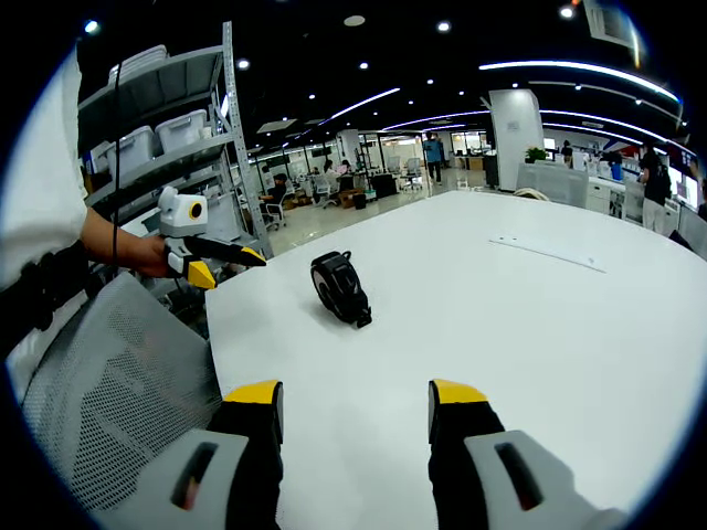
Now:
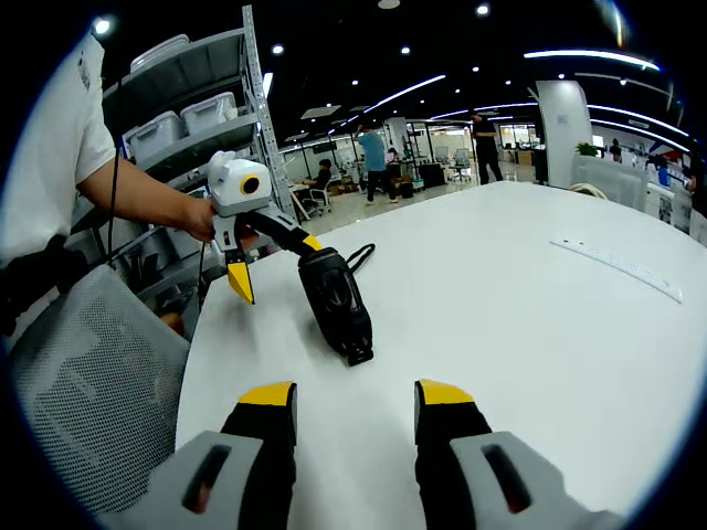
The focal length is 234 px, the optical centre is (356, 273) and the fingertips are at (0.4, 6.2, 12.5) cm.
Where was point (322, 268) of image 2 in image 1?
[334, 265]
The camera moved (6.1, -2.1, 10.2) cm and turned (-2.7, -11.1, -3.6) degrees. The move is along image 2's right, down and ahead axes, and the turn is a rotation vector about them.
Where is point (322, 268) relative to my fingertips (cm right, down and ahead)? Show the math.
Same point in image 1: (334, 265)
Lens distortion: small
With the camera's turn undone = (334, 265) rotated by (2.7, 11.1, 3.6) degrees = (380, 254)
Shift in x = 380 - 322 = 58 px
Pixels from centre = 380 - 356 = 24 px
Depth = (focal length · move right - pixels from centre · move ahead) / shift = (234 · 6.1 - 24 · 10.2) / 58 = (1427.4 - 244.8) / 58 = 1182.6 / 58 = 20.4 cm
Right of the camera = (x - centre x) · depth / focal length = (322 - 356) · 20.4 / 234 = -3.0 cm
Down from the camera = (y - centre y) · depth / focal length = (268 - 273) · 20.4 / 234 = -0.4 cm
From the fingertips = (right, down, depth) - fingertips = (-3.0, -0.4, 20.4) - (0.4, 6.2, 12.5) = (-3.4, -6.6, 7.9) cm
If I closed now, would that point be between the fingertips? no
